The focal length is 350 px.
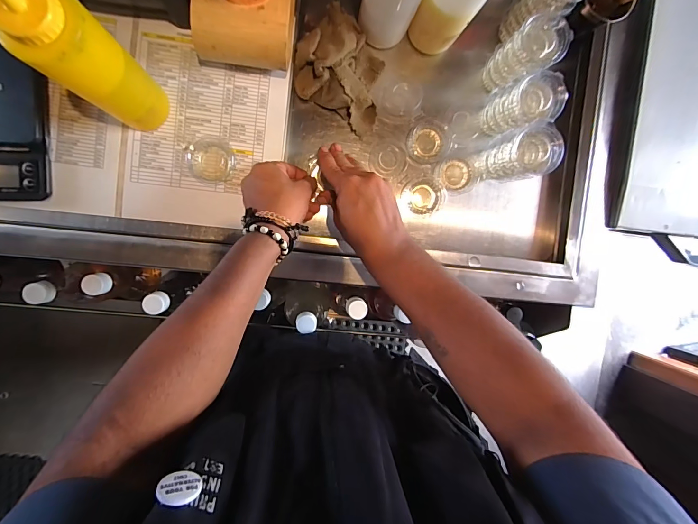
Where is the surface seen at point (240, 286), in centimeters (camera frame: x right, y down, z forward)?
(-10.3, 2.3, 33.0)

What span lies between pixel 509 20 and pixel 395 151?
0.227 m

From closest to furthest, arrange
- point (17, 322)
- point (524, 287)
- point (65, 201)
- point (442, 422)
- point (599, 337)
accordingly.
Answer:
point (442, 422)
point (65, 201)
point (524, 287)
point (17, 322)
point (599, 337)

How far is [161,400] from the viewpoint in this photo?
27.2 centimetres

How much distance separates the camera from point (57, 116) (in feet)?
1.396

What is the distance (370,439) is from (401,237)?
216 millimetres

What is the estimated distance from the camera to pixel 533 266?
1.679 ft

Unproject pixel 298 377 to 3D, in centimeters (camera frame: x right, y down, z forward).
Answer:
(-4.9, 11.0, 33.6)

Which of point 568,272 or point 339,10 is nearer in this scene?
point 339,10

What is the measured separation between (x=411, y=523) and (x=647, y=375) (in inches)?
71.05

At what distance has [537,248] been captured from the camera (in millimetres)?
552

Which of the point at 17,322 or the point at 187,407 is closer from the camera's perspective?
the point at 187,407

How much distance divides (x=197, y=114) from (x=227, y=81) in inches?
2.31

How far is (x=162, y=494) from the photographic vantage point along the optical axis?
0.200 metres

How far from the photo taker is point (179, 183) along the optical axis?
0.447 m

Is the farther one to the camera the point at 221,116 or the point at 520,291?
the point at 520,291

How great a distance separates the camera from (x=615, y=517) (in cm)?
22.5

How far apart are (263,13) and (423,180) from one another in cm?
28.1

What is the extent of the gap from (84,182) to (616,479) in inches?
23.76

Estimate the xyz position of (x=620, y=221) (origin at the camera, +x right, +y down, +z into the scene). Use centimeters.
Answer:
(39.3, -5.9, 51.9)

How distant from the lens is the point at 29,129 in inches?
15.94

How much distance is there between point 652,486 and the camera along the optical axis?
24.4 centimetres

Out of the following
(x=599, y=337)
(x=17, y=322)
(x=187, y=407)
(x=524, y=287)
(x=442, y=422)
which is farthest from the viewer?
(x=599, y=337)
